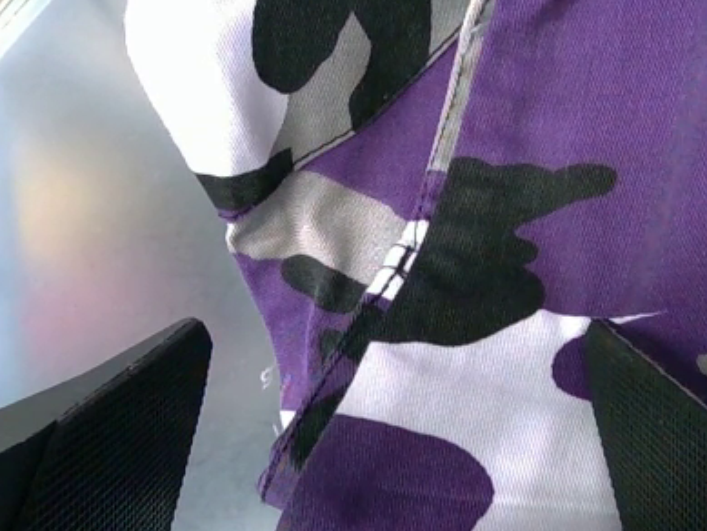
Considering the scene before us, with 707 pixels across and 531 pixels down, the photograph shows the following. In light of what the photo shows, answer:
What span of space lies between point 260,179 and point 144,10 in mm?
45

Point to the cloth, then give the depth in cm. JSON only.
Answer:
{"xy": [687, 44], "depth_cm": 14.5}

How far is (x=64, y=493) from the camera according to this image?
9.2 cm

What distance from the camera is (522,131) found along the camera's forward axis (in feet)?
0.526

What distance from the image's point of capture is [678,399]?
100 millimetres

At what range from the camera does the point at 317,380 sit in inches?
6.45

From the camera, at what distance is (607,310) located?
0.143m

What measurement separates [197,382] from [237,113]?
5.7cm

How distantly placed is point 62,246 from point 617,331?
52.0cm

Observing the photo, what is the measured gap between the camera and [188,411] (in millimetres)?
142

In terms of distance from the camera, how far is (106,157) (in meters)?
0.564

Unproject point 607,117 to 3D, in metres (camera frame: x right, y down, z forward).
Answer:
(0.056, -0.032, 0.151)

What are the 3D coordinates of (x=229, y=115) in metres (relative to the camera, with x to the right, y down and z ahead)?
(-0.026, -0.032, 0.154)

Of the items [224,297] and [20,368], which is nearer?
[224,297]

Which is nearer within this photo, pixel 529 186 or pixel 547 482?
pixel 547 482

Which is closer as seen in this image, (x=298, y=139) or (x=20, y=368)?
(x=298, y=139)

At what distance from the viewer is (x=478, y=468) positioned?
5.39 inches

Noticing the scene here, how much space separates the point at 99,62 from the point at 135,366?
56.0 centimetres
